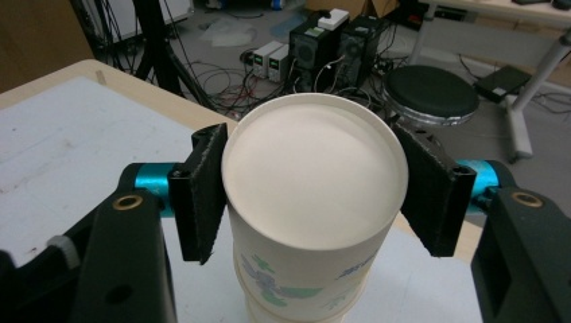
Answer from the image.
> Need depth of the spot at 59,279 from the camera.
6.1 centimeters
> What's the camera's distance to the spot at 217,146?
9.7 centimeters
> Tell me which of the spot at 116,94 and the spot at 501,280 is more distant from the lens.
The spot at 116,94
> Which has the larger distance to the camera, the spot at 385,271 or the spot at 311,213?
The spot at 385,271
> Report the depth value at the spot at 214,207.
9.3 centimeters
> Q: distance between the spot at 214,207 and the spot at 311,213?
3.1 centimeters
